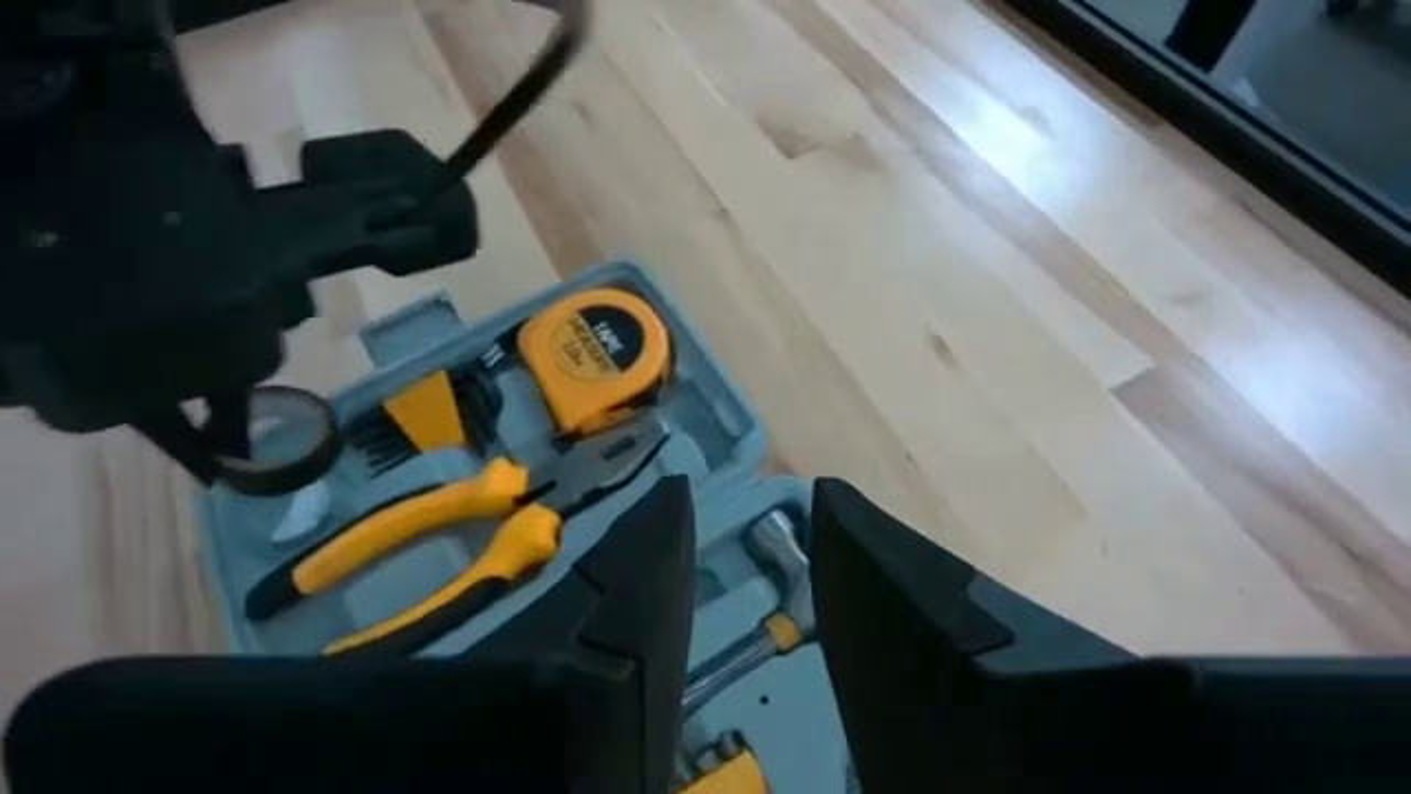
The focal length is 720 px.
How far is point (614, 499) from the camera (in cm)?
27.5
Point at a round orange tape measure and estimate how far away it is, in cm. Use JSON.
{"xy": [596, 342], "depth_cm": 30.1}
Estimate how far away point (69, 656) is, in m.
0.272
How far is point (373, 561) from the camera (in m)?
0.267
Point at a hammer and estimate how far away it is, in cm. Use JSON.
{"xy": [781, 631], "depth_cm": 24.8}
